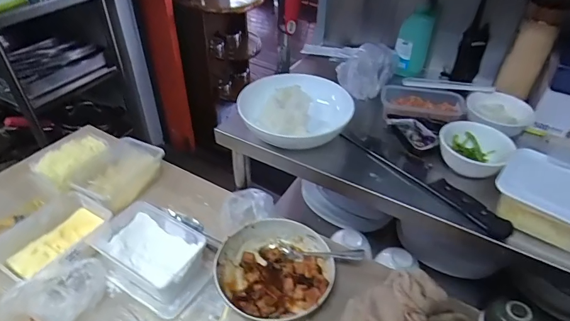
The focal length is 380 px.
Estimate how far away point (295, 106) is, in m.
0.691
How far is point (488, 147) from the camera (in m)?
0.622
